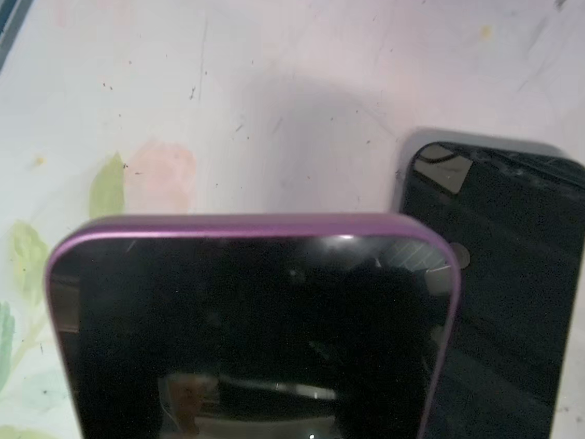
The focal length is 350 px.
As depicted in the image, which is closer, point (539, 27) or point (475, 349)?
point (475, 349)

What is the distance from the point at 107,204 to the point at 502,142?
19.3cm

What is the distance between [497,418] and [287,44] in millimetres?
186

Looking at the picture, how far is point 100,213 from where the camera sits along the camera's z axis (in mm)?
174

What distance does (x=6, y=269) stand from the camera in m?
0.171

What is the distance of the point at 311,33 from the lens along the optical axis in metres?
0.183

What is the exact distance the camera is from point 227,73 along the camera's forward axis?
0.182 meters

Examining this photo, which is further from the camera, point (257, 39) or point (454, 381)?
point (257, 39)

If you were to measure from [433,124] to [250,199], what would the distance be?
0.092 metres

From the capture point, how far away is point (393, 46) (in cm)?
18.1

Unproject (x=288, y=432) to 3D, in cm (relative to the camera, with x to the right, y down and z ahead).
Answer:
(-0.1, 4.0, 6.8)

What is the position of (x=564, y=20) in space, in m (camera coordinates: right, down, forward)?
(0.119, -0.082, 0.181)

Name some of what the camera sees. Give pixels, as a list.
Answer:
- purple-edged phone (250,340)

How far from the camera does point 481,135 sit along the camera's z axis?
0.175 meters

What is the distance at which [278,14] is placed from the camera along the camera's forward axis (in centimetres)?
18.5

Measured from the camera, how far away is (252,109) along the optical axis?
0.179 m

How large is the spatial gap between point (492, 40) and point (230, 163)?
0.132m
